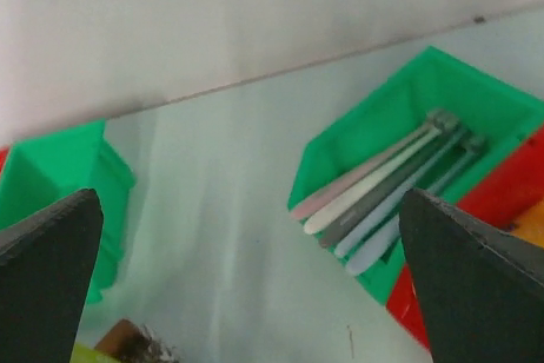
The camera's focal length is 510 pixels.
Relative to the end effector, the white toothbrush at x=445, y=124 falls on the right.
The camera's distance to the white toothbrush at x=445, y=124 comes out to 17.3 inches.
The straight-line distance between the gripper tips and the green bin at x=438, y=83 is 13.1 inches.
